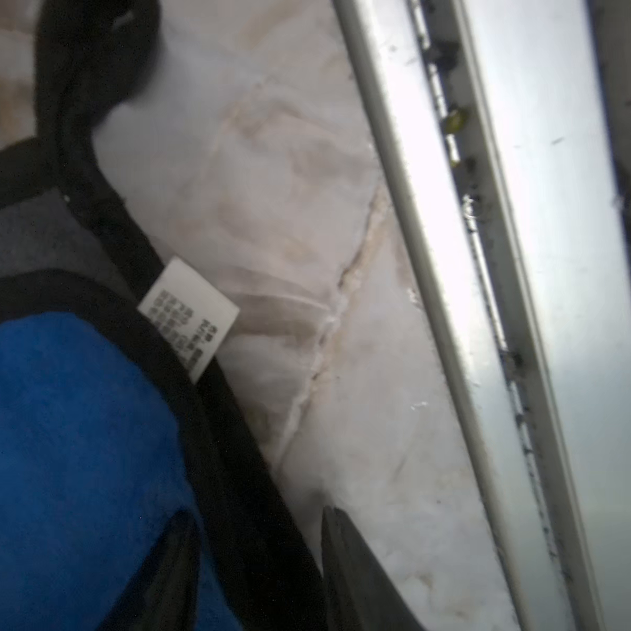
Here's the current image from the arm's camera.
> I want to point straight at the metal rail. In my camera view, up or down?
up
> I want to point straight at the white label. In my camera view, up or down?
up
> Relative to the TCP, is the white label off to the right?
no
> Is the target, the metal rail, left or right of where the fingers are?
right
